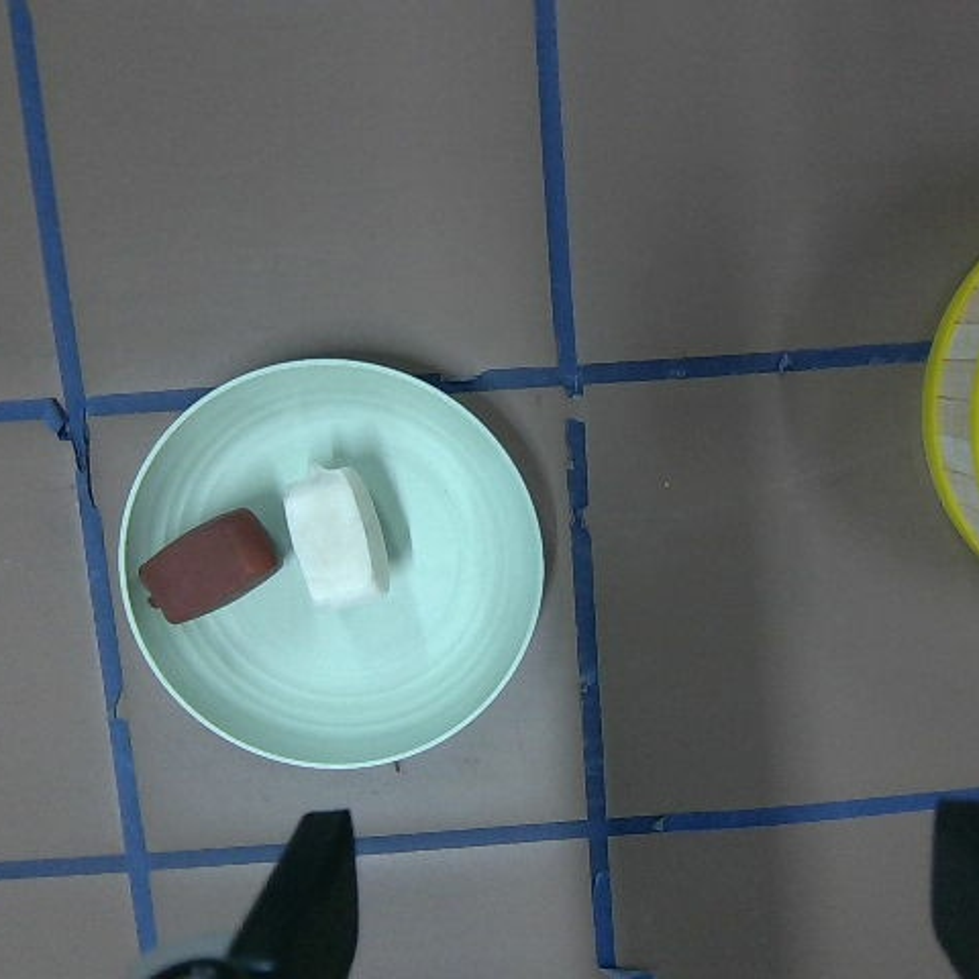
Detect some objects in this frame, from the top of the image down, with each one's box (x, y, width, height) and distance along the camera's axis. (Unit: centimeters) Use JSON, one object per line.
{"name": "light green plate", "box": [118, 361, 425, 408], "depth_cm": 48.0}
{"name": "white block", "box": [284, 465, 106, 143], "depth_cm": 43.7}

